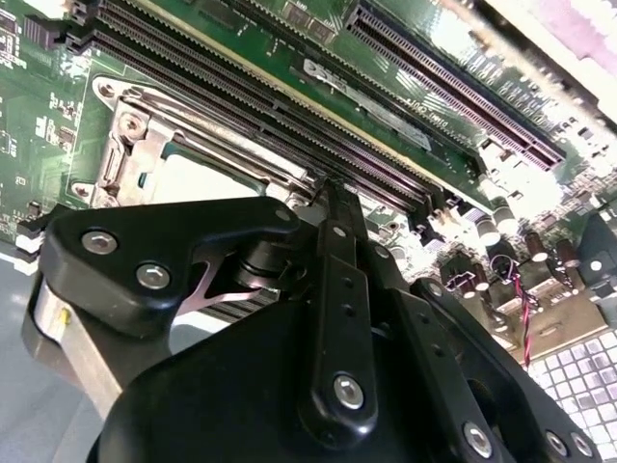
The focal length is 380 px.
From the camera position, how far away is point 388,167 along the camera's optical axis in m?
0.147

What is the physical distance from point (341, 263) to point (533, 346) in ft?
0.443

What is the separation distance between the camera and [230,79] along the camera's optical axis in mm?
127

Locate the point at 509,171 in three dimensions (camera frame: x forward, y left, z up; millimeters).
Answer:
(150, -80, 23)

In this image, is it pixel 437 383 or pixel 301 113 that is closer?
pixel 437 383

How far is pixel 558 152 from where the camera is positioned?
0.429 feet

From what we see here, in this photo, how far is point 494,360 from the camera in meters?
0.098

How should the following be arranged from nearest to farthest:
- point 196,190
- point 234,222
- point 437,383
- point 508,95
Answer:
1. point 437,383
2. point 234,222
3. point 508,95
4. point 196,190

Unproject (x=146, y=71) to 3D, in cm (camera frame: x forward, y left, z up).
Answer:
(12.7, 5.4, 5.2)

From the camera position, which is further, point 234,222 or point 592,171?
point 592,171

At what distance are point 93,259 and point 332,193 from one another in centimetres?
9.6

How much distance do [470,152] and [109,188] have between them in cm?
14.7

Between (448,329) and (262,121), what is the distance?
0.092 m

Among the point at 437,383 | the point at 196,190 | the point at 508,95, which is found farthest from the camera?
the point at 196,190

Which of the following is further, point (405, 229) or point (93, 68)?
point (405, 229)

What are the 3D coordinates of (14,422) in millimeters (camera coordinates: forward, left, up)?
(163, 126, -84)

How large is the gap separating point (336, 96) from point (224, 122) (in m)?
0.049

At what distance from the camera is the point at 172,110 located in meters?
0.137

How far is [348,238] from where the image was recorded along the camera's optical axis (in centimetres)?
12.1

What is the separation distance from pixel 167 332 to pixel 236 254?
36 mm

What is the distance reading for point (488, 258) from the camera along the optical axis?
0.607ft

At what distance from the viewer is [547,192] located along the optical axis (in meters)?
0.156

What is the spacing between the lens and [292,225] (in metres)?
0.114
